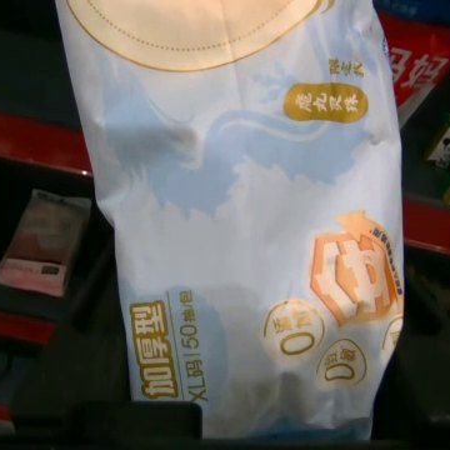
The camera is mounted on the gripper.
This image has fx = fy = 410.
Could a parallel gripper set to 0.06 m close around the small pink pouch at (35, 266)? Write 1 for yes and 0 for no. 0
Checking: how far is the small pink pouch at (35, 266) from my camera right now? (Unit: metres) 0.731 m
